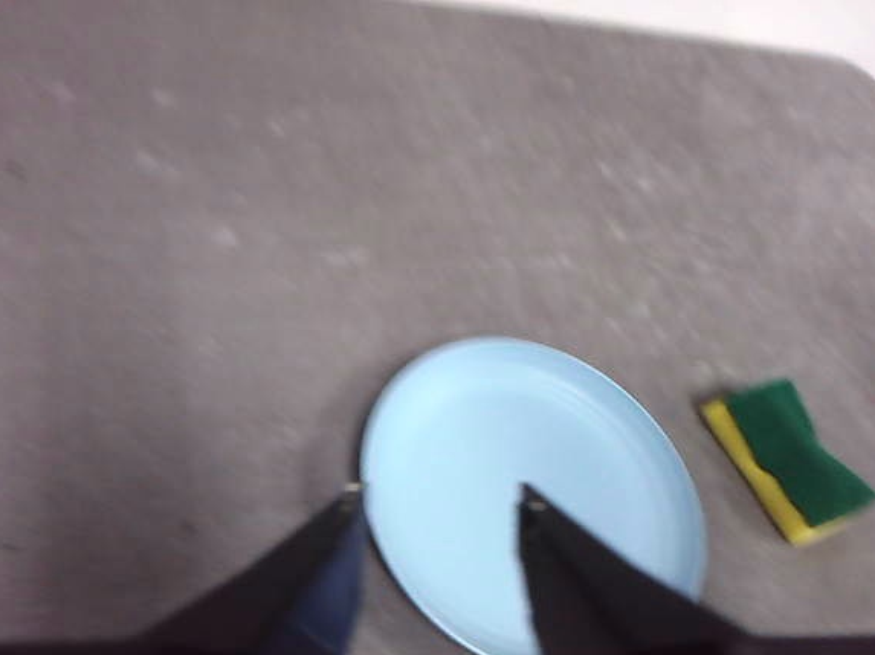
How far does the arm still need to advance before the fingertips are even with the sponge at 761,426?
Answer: approx. 0.311 m
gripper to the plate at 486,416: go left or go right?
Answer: right
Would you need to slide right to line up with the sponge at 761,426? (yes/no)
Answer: yes
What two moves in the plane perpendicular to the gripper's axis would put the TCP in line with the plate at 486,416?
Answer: 0.027 m to the right / 0.105 m down
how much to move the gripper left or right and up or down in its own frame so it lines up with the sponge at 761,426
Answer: 0.215 m to the right / 0.130 m down
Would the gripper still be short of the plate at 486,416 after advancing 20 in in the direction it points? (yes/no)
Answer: no
